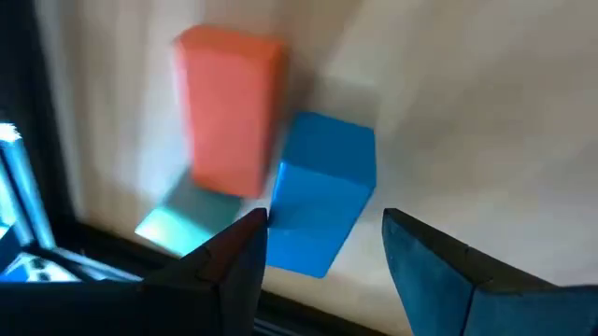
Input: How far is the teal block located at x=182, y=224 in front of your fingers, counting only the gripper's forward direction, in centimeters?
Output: 1.1 centimeters.
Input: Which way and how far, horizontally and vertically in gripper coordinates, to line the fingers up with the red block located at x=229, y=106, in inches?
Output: Left by 1.3 inches and up by 1.6 inches.
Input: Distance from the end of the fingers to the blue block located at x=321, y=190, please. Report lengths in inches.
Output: 0.6 inches.
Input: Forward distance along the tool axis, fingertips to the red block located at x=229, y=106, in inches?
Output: 0.2 inches.
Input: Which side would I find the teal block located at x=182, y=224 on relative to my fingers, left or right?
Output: Left.
